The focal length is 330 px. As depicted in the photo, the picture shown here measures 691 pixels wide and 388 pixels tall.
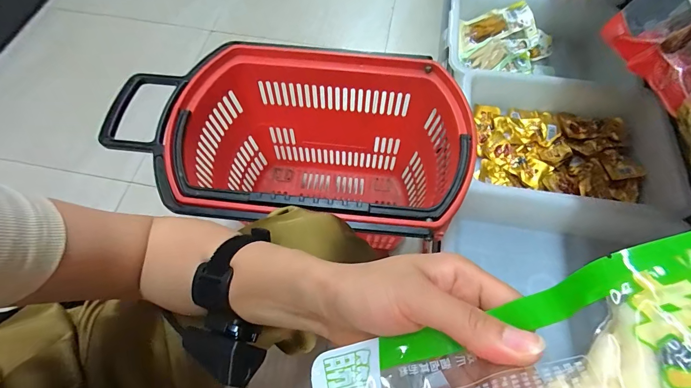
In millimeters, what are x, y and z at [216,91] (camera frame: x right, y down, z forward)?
(-227, -179, 579)

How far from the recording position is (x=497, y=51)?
2.362 feet

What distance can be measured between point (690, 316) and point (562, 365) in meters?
0.047

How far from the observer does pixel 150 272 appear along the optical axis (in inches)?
11.65

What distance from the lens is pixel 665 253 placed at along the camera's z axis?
0.434ft

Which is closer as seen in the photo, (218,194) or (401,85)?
(218,194)

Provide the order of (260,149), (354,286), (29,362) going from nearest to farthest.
(354,286) → (29,362) → (260,149)

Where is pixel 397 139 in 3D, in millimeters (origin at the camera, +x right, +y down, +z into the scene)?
(113, -119, 716)

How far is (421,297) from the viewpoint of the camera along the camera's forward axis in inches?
6.36

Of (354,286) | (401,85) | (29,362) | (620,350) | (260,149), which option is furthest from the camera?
(260,149)

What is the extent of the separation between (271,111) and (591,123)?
2.162ft

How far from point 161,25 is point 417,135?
0.988 metres

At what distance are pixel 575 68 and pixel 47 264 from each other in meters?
1.027

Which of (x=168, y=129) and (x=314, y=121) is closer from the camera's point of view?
(x=168, y=129)

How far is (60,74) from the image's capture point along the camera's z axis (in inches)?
43.42

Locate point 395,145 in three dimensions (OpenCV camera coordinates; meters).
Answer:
(0.111, -0.108, 0.731)

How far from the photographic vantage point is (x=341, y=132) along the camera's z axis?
723 mm

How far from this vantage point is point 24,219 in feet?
0.678

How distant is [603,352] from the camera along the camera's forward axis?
0.129 meters

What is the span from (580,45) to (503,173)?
0.419m

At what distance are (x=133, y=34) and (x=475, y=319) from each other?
55.38 inches

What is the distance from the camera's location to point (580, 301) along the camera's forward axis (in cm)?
14.1

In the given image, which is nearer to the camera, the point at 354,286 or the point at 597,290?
the point at 597,290
